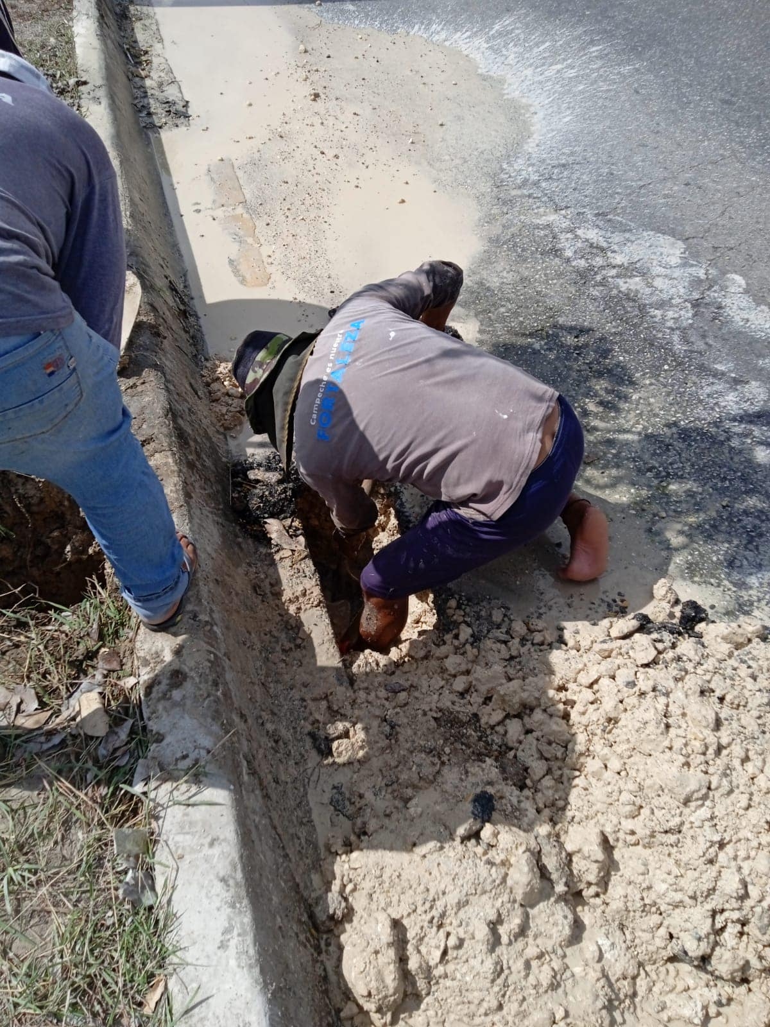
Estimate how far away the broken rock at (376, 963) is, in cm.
170.2
